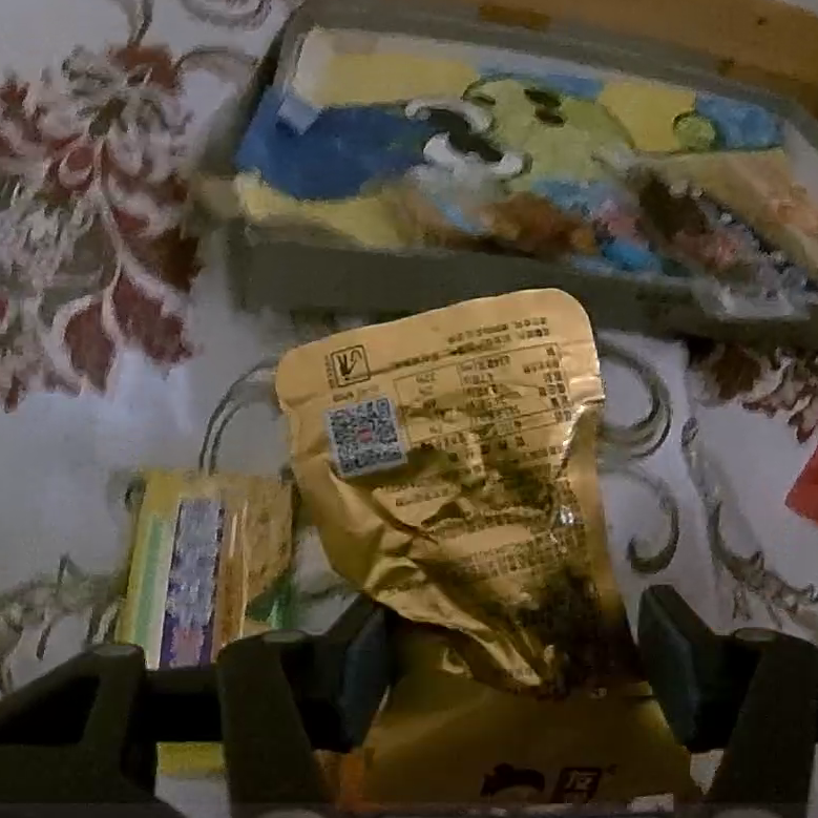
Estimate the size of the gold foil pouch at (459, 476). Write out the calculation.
Actual span ≈ 7.1 cm
Edge pixels: (423, 314), (508, 688)
Span in pixels = √((508 - 423)² + (688 - 314)²) = 384 px
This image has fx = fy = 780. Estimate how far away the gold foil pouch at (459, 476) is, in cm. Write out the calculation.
Depth = focal length · actual span / span in pixels = 780 · 7.1 / 384 = 14.4 cm
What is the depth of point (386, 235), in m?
0.302
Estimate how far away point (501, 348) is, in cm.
14.6
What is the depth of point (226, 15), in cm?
35.0
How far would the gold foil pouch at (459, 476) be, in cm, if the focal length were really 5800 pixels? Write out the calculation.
Depth = focal length · actual span / span in pixels = 5800 · 7.1 / 384 = 107.2 cm
